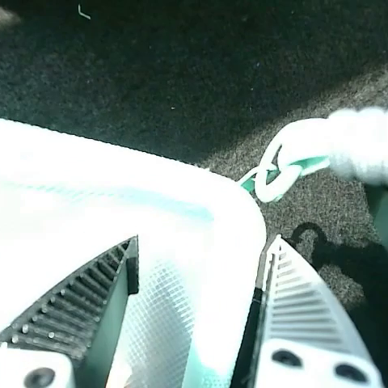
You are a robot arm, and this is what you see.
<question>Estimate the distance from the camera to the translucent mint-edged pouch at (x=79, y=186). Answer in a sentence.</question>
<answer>From where the picture was taken, the translucent mint-edged pouch at (x=79, y=186) is about 15.1 cm away.</answer>
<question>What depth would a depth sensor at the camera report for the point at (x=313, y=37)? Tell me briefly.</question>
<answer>The depth of the point at (x=313, y=37) is 18.8 cm.</answer>
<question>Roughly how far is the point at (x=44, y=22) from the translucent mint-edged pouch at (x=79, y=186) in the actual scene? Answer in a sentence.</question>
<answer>A string stretched from the point at (x=44, y=22) to the translucent mint-edged pouch at (x=79, y=186) would measure 8.4 cm.</answer>
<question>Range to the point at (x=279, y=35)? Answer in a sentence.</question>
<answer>From the lens, the point at (x=279, y=35) is about 18.6 cm away.</answer>
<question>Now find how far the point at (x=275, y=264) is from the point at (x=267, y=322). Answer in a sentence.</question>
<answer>The segment joining the point at (x=267, y=322) and the point at (x=275, y=264) has a length of 2.7 cm.</answer>
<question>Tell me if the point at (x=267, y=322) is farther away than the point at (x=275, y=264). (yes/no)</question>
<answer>no</answer>
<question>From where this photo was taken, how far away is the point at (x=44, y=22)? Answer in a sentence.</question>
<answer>Judging by eye, the point at (x=44, y=22) is 17.2 cm from the camera.</answer>
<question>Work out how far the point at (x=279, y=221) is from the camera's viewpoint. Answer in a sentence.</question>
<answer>Judging by eye, the point at (x=279, y=221) is 17.0 cm from the camera.</answer>
